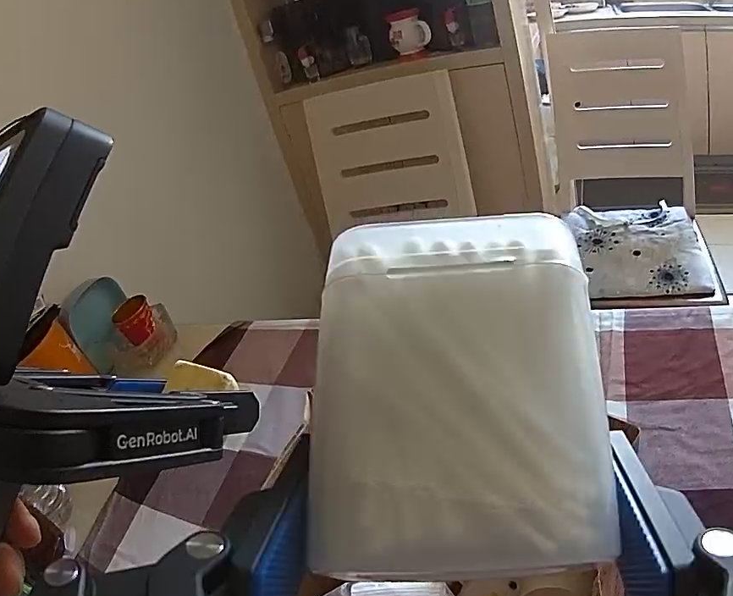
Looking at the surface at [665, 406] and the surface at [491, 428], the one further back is the surface at [665, 406].
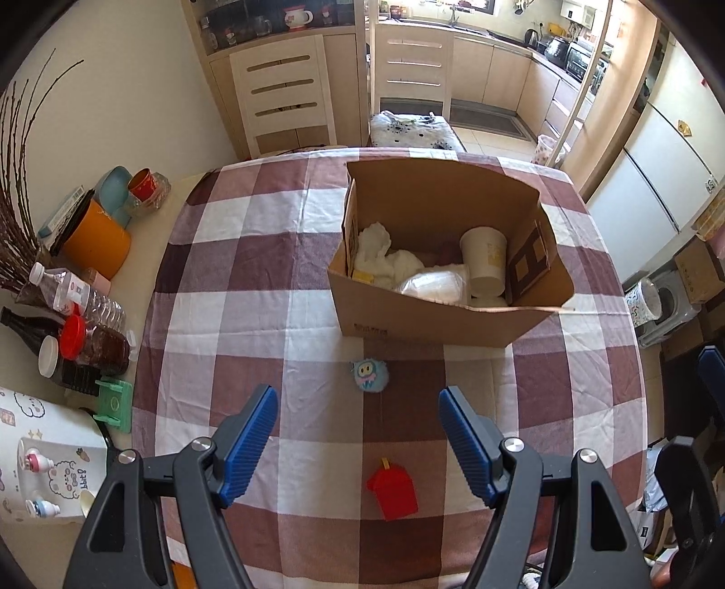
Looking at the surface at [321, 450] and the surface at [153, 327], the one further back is the surface at [153, 327].
